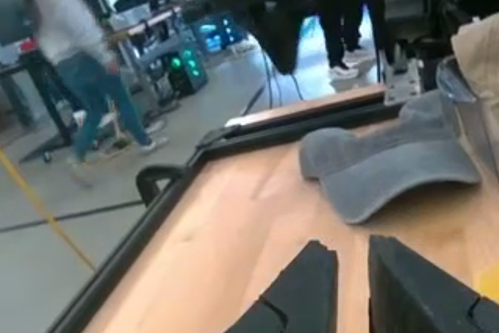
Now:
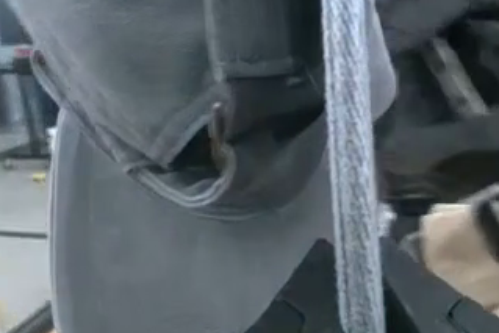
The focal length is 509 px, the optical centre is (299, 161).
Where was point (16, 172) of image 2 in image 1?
[57, 163]
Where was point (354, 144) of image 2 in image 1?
moved
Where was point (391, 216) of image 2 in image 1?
[420, 64]
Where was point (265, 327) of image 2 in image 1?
on the gripper
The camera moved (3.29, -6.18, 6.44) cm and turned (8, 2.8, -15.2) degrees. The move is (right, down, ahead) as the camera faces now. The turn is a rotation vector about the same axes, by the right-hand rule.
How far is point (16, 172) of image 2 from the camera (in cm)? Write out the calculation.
In image 1: (57, 163)
Lens distortion: small
Corrected for the turn = (57, 163) rotated by (-8, -2.8, 15.2) degrees = (24, 166)
Disparity in x = 24 - 16 = 8 px, too small to triangulate
Depth by eye ≈ 437.5 cm
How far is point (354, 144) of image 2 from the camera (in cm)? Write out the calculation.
In image 1: it moved, so can't triangulate
Depth by eye ≈ 7.5 cm
